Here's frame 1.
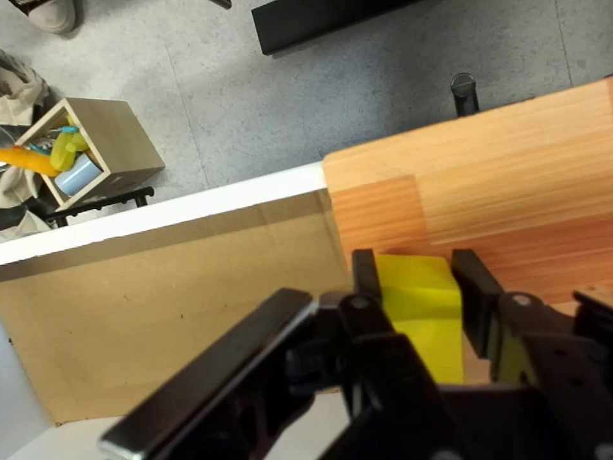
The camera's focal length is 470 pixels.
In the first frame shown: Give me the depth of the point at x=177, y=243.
approximately 34.0 centimeters
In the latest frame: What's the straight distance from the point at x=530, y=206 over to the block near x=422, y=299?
approximately 6.1 centimeters
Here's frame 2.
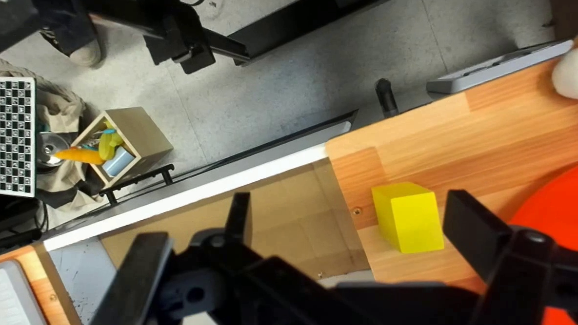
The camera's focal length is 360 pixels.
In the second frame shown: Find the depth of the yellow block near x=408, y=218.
approximately 23.7 centimeters
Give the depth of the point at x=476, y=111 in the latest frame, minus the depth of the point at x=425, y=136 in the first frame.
7.7 centimeters
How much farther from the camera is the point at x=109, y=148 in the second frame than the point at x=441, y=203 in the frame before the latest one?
65.6 centimeters
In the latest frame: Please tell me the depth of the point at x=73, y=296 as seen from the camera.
approximately 41.0 centimeters
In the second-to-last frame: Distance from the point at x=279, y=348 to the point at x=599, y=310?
approximately 8.2 centimeters
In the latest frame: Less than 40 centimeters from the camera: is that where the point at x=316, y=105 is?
no
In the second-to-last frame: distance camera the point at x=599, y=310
approximately 11.5 centimeters
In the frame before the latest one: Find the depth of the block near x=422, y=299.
approximately 14.8 centimeters
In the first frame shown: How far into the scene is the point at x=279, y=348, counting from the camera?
approximately 10.7 centimeters
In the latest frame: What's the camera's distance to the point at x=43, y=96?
approximately 93.8 centimeters
